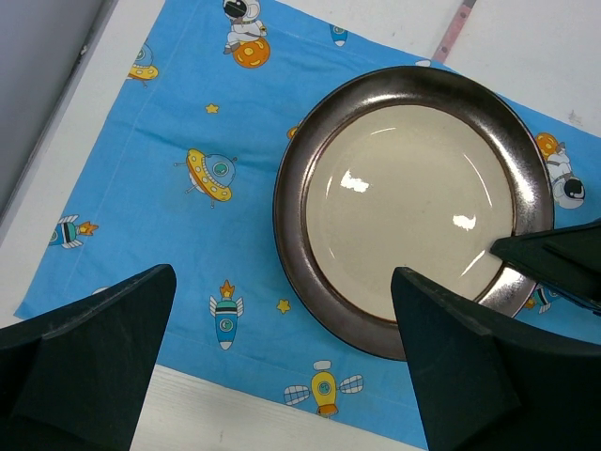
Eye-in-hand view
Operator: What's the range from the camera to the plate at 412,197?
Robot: 31.0 cm
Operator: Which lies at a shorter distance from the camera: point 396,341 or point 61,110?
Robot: point 396,341
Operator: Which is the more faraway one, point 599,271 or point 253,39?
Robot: point 253,39
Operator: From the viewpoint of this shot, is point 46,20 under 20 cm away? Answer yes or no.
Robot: no
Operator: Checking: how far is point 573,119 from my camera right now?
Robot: 38.8 cm
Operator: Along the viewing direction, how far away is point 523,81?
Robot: 38.7 cm
